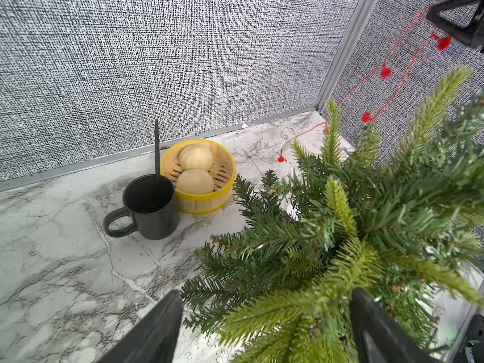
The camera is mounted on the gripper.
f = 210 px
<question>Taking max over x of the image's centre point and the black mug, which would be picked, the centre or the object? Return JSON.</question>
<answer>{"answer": "the centre"}</answer>
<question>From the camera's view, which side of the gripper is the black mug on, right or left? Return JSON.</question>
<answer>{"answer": "left"}</answer>
